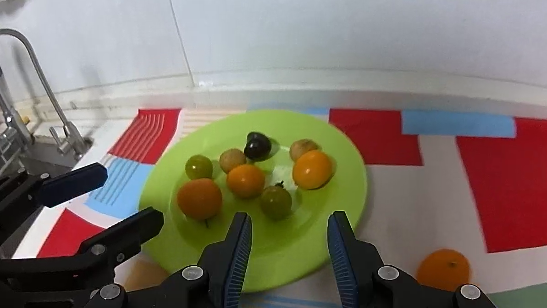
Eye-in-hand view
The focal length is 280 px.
If the orange located at (446,270) gets picked up only if it is not farther from the camera than the sink tap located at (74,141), does the orange located at (446,270) get picked up?
[A] yes [B] no
Answer:
A
If someone who confuses left with right were asked to point at the object on the left here, which would they point at, the sink tap or the green fruit located at (276,201)?
[A] the green fruit [B] the sink tap
Answer:
A
Working rightmost-first in the camera view, which should be grasped before the other, the orange located at (446,270) or the green fruit located at (276,201)?
[A] the orange [B] the green fruit
Answer:
A
In image pixels, stepping by dx = x of the orange located at (446,270) minus x of the sink tap moves you which way, right or left?
[A] right [B] left
Answer:
A
If the orange located at (446,270) and the green fruit located at (276,201) swapped places, would the orange located at (446,270) look bigger to the camera afterward?
[A] no [B] yes
Answer:
A
